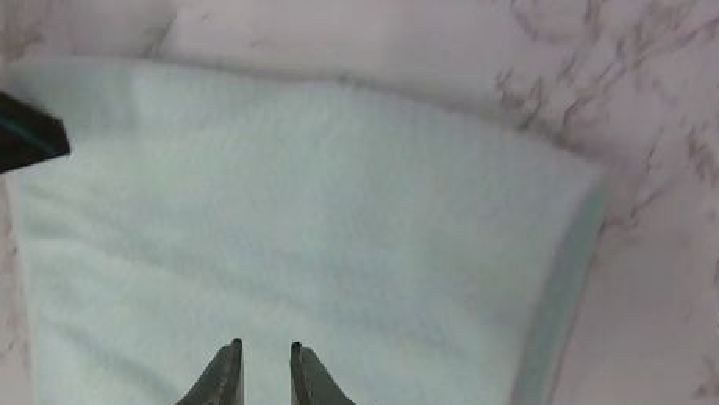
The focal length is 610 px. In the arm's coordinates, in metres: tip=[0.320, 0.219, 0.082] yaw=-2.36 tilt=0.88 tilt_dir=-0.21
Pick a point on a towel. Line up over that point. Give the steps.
Towel: pixel (404, 236)
Spot straight below the gripper: (383, 307)
Error right in the image ≈ 0.007 m
Error up in the image ≈ 0.024 m
Image right, in the arm's axes = (cos(yaw), sin(yaw)) = (cos(-2.36), sin(-2.36)) = (-0.710, -0.704)
Image up, in the arm's axes = (-sin(yaw), cos(yaw)) = (0.704, -0.710)
Move = error right × image right + error up × image up = 0.007 × (-0.710, -0.704) + 0.024 × (0.704, -0.710) = (0.012, -0.022) m
Goal = tip + move = (0.320, 0.219) + (0.012, -0.022) = (0.332, 0.197) m
Distance to move = √(0.012² + (-0.022)²) = 0.025 m
Lined up before the move (within 0.02 m)? 0.025 ≥ 0.02, so no
